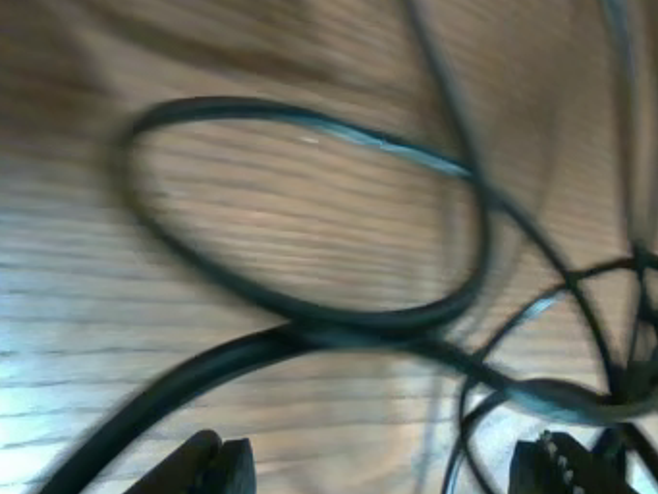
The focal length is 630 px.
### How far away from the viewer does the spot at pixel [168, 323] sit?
15.2 cm

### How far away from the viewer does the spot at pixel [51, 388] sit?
13.9 cm

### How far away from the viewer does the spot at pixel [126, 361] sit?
14.8 cm

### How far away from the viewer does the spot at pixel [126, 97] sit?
12.9 cm

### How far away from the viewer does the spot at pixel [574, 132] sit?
23.3 cm

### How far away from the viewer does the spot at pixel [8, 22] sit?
11.3 cm

